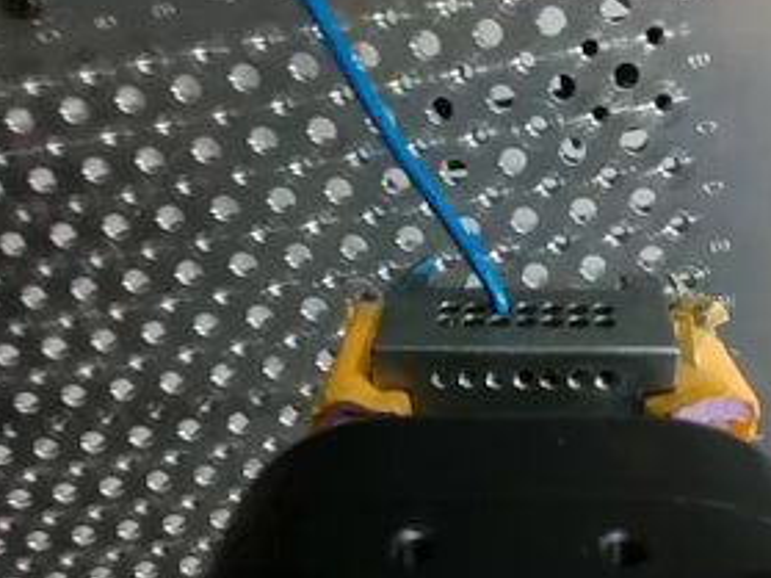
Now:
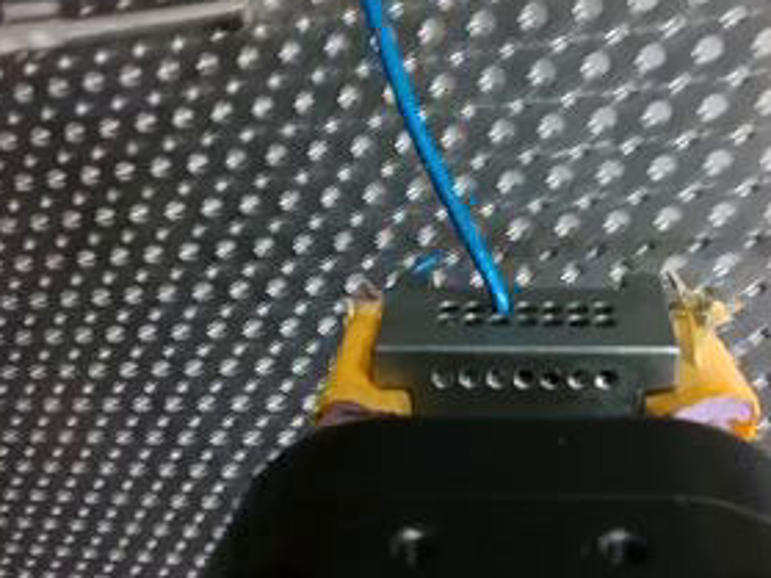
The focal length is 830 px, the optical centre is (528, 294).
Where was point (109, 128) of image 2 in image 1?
out of view
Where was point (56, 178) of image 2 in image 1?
out of view
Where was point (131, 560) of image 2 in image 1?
out of view
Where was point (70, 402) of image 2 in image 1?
out of view
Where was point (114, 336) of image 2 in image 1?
out of view
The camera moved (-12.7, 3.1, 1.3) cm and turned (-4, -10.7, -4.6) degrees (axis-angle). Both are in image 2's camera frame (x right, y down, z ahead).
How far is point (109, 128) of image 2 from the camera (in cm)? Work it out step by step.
Match in image 1: out of view, so can't triangulate
Estimated depth ~ 39.9 cm
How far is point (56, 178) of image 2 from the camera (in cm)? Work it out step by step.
Match in image 1: out of view, so can't triangulate
Estimated depth ~ 41.8 cm
